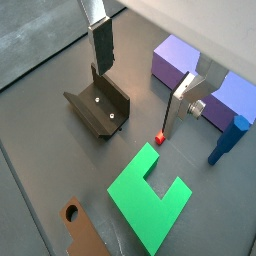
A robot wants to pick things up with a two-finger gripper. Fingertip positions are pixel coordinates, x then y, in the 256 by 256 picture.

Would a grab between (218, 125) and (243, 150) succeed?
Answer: Yes

